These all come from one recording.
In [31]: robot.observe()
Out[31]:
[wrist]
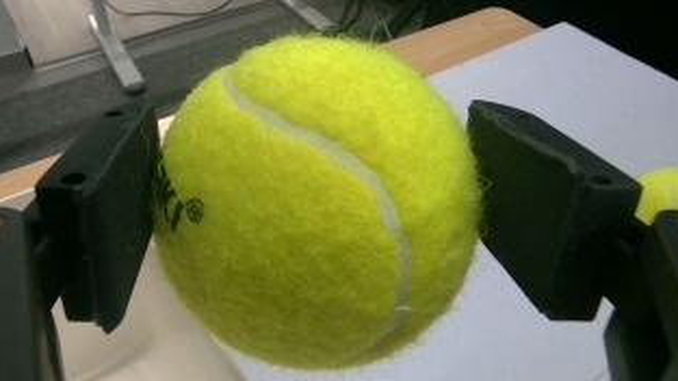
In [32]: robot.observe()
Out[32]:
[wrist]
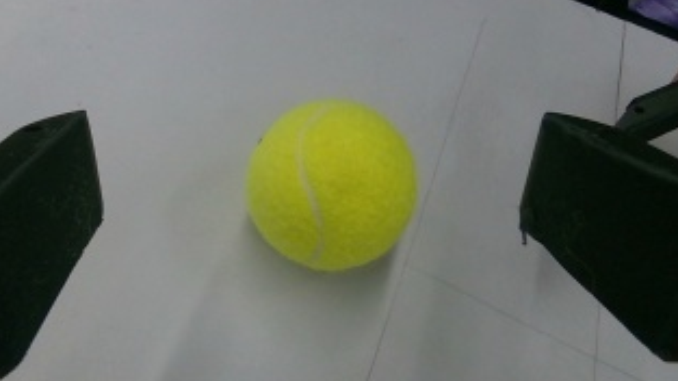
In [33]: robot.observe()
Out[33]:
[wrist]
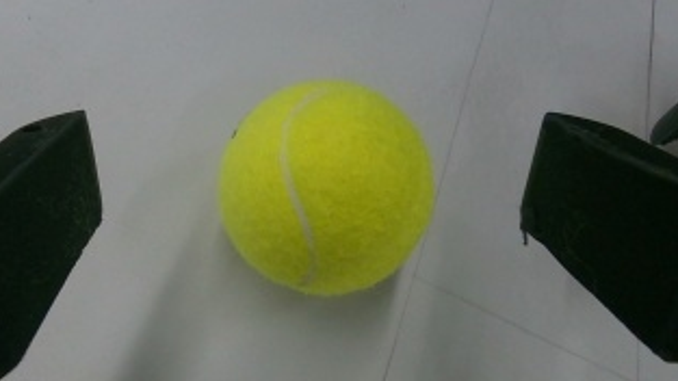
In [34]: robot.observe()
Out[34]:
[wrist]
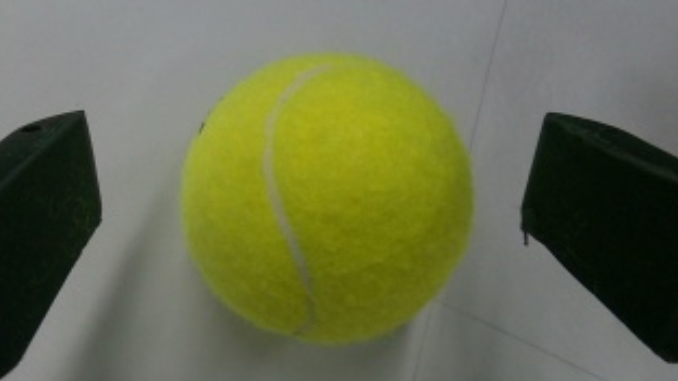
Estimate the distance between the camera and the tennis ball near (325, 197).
The depth is 3.2in.
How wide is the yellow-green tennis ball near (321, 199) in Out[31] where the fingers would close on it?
2.6in wide.
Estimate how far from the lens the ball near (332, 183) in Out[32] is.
Roughly 6.2in.
